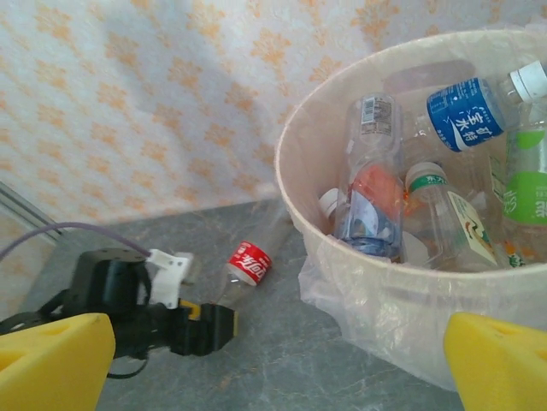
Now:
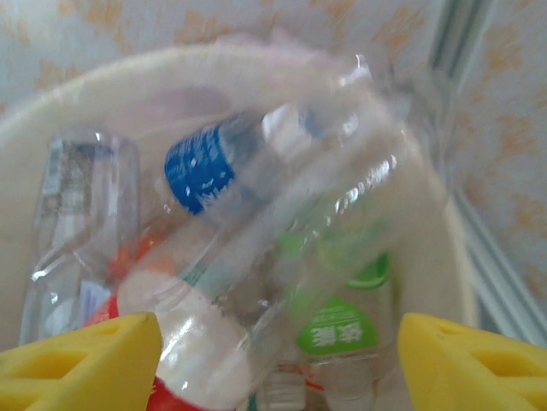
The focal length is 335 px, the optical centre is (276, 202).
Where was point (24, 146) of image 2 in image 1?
[347, 84]
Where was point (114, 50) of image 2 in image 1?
[372, 50]
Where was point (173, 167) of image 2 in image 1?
[436, 103]
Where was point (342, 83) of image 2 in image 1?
out of view
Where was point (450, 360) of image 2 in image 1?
on the gripper
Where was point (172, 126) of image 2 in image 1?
[424, 89]
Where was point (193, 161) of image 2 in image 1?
[455, 97]
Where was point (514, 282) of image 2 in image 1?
out of view
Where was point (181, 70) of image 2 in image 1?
[451, 46]
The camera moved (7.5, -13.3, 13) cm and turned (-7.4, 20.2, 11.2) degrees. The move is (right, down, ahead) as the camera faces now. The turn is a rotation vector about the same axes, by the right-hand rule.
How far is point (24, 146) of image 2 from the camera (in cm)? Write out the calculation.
In image 1: (347, 84)
Lens distortion: small
Without the rotation = (347, 84) rotated by (7.4, -20.2, -11.2) degrees = (198, 32)
Disparity in x = 198 - 24 = 174 px
Pixels from centre = 198 - 276 = -78 px
Depth = (focal length × move right - pixels from centre × move ahead) / disparity = (335 × 7.5 - (-78) × 13) / 174 = (2512.5 - (-1014)) / 174 = 3526.5 / 174 = 20.3 cm
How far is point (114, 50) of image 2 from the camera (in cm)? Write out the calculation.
In image 1: (372, 50)
Lens distortion: small
Without the rotation = (372, 50) rotated by (7.4, -20.2, -11.2) degrees = (217, -7)
Disparity in x = 217 - 114 = 103 px
Pixels from centre = 217 - 276 = -59 px
Depth = (focal length × move right - pixels from centre × move ahead) / disparity = (335 × 7.5 - (-59) × 13) / 103 = (2512.5 - (-767)) / 103 = 3279.5 / 103 = 31.8 cm
